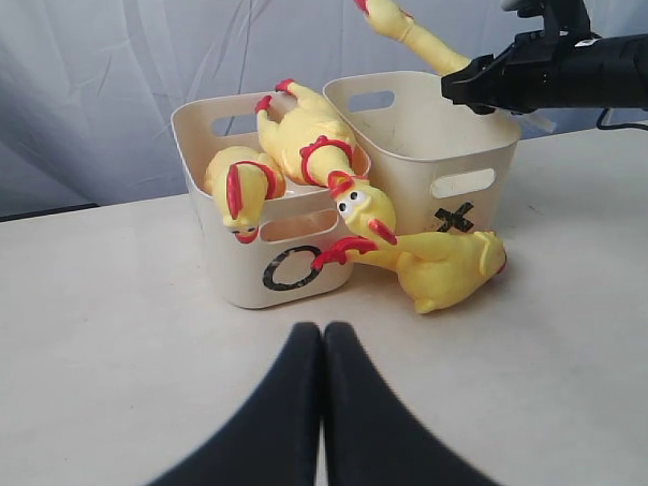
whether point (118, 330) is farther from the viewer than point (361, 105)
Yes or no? No
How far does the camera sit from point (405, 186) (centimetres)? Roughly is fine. 56
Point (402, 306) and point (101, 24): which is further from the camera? point (101, 24)
